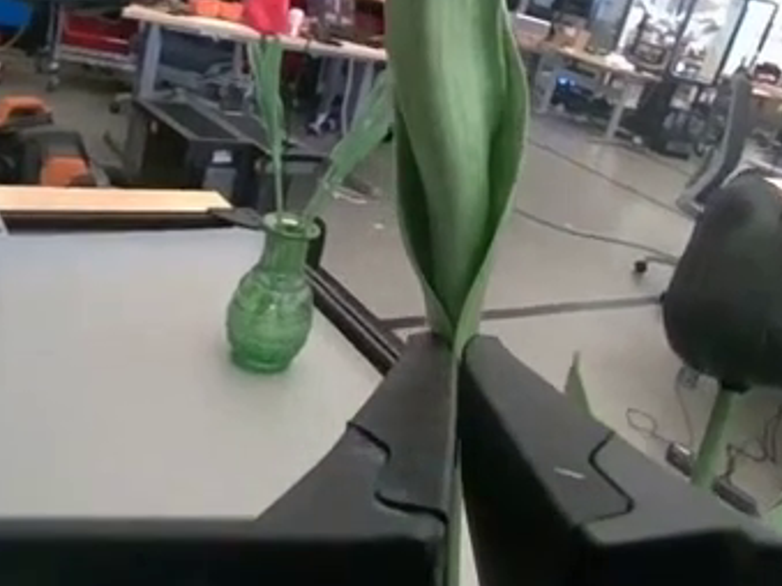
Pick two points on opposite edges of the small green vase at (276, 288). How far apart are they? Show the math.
Physical span ≈ 13.7 cm
Edge pixels: (256, 370), (294, 217)
Apparent span = √((294 - 256)² + (370 - 217)²) = 158 px
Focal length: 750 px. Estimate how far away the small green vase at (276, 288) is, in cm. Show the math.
Depth = focal length × physical span / apparent span = 750 × 13.7 / 158 = 65.0 cm
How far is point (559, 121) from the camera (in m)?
5.780
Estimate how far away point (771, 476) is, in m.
2.287
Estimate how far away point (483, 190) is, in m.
0.102
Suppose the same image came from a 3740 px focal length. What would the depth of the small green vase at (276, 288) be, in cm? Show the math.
Depth = focal length × physical span / apparent span = 3740 × 13.7 / 158 = 324.3 cm
